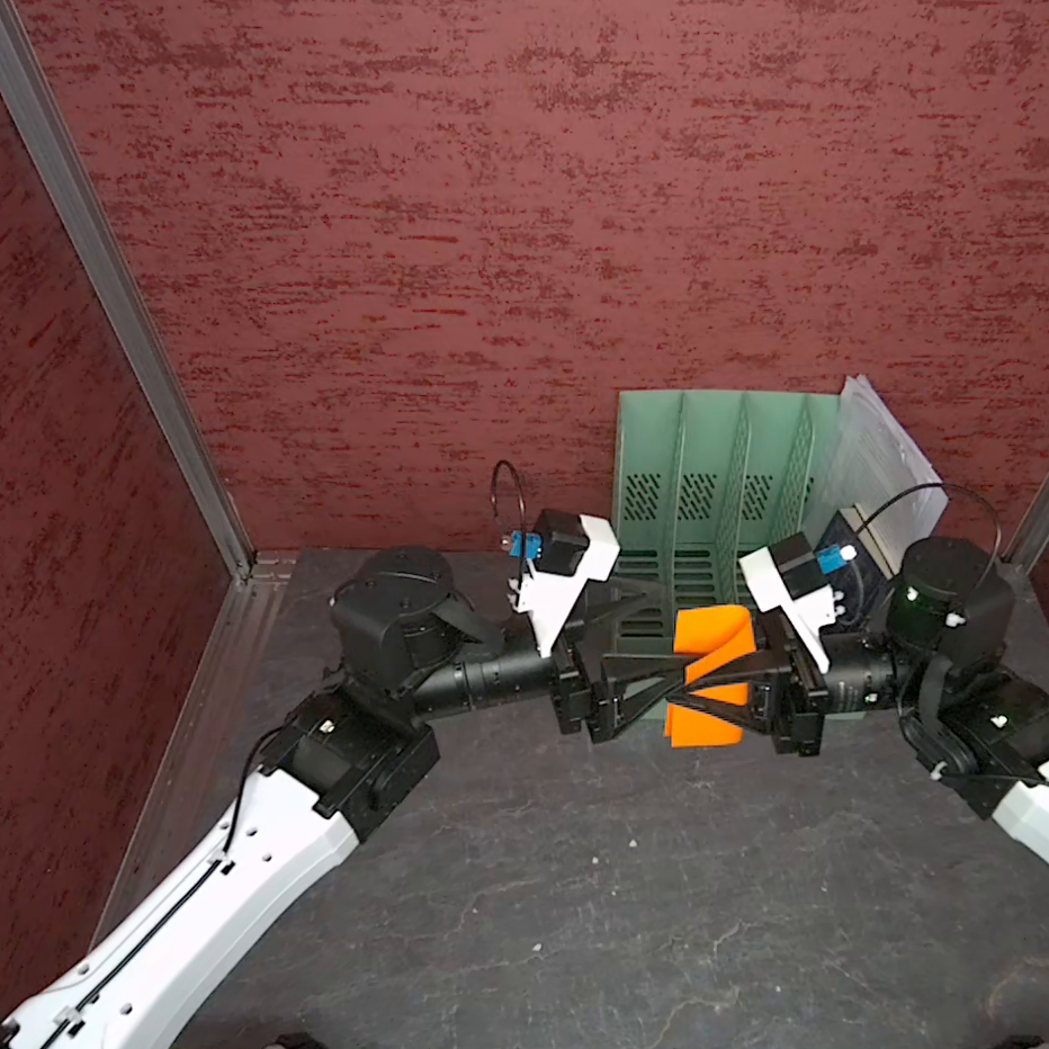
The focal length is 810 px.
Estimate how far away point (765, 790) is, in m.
0.99
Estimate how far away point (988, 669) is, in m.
0.55
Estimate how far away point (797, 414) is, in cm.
106.8
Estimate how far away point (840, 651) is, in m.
0.57
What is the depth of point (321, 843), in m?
0.46
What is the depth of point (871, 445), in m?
1.00
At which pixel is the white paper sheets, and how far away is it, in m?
(881, 474), 0.985 m
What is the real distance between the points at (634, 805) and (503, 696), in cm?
47.5
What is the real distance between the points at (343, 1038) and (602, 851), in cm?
32.6
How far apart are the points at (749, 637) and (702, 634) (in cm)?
3.2
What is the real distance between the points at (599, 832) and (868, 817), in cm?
32.0
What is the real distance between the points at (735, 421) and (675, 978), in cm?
68.7
